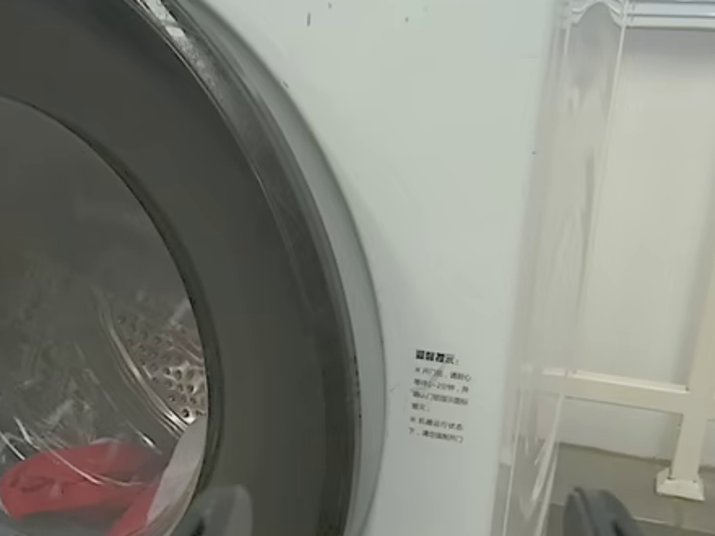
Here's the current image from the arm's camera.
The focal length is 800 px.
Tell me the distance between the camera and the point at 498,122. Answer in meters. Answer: 0.37
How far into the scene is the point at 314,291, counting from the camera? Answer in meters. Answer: 0.36
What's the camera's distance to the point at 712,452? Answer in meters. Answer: 1.40
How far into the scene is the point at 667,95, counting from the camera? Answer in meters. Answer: 1.37
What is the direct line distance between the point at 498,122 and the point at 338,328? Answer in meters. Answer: 0.11
